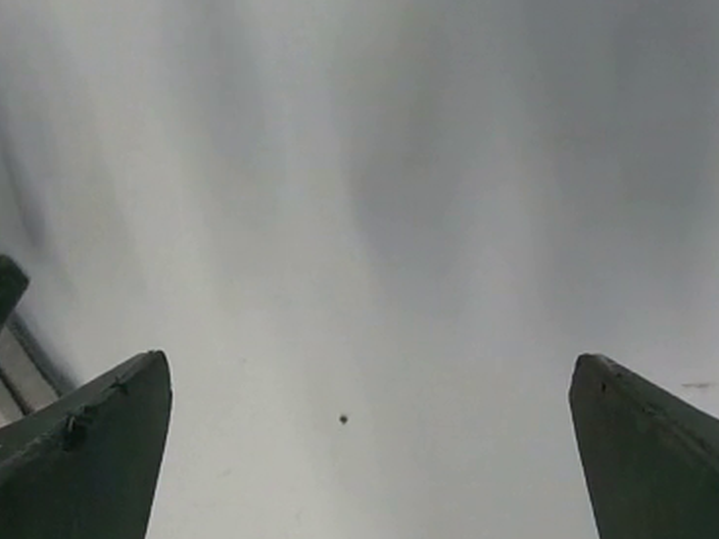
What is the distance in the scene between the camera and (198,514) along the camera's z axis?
0.290 meters

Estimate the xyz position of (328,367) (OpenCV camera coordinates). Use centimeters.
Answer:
(-1.0, 3.0, 24.4)

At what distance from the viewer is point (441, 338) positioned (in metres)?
0.224

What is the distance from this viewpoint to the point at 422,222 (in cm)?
21.5

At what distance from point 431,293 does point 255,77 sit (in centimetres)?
8.0

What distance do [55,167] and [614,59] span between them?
18.3cm

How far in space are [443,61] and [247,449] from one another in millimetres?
150

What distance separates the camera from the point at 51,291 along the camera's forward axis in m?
0.281

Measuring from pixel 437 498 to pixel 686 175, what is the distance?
126mm

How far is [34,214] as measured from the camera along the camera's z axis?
27.2 cm

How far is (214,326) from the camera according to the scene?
0.256 m

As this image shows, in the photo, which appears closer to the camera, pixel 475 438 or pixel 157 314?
pixel 475 438

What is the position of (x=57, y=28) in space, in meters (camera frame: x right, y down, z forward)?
(-0.095, -0.076, 0.242)

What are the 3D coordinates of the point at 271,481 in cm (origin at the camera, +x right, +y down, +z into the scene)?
(-3.1, 7.4, 27.0)

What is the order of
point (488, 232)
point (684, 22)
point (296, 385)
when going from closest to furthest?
point (684, 22) → point (488, 232) → point (296, 385)

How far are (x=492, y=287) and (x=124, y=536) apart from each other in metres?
0.123

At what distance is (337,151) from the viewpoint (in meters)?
0.218

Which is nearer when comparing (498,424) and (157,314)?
(498,424)

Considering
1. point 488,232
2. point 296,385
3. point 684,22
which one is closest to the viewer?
point 684,22

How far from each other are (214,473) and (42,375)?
79 millimetres

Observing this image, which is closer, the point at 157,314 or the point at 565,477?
the point at 565,477

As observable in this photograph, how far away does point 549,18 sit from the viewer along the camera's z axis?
0.605ft

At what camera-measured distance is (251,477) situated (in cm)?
27.3
